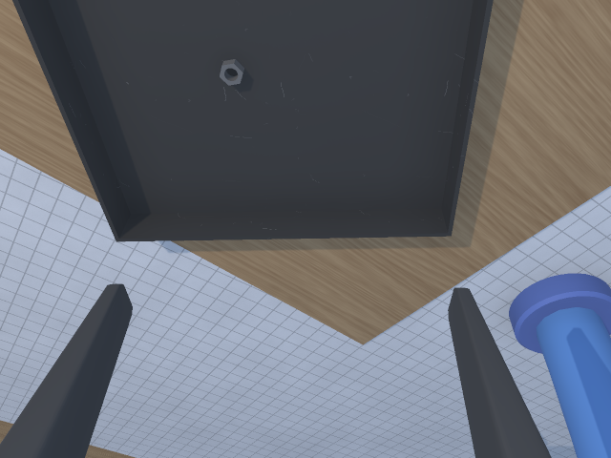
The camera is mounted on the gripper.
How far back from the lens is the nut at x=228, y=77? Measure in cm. Approximately 30.6 centimeters
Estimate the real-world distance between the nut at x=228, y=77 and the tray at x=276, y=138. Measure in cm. Approximately 5.2 centimeters
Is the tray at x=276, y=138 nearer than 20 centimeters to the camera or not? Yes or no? No
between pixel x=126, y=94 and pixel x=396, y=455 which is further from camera Pixel x=396, y=455
